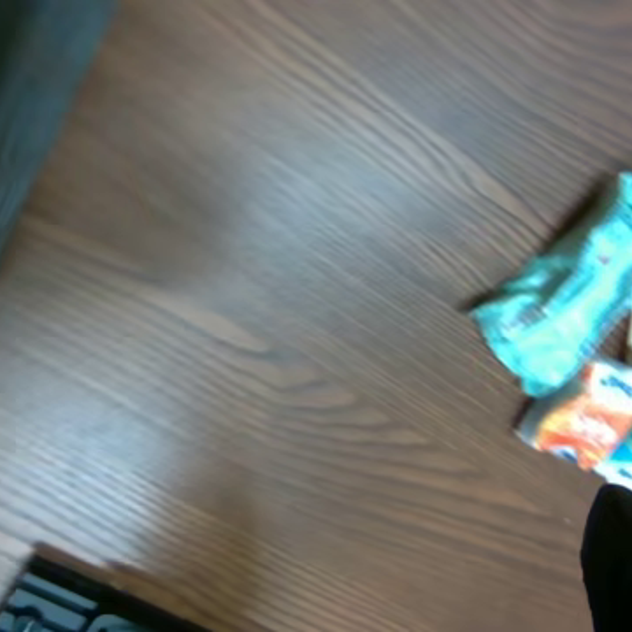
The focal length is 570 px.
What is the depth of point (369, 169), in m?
0.338
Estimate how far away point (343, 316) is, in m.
0.361
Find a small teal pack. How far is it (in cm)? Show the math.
Position in the image: (546, 322)
Edges: (551, 248), (615, 323)
Size in the image = sqrt((615 - 551)**2 + (323 - 248)**2) = 99 px
Real size ~ 6.0 cm
Depth = focal length * real size / size in the image = 570 * 6.0 / 99 = 34.5 cm
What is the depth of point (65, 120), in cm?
31.3
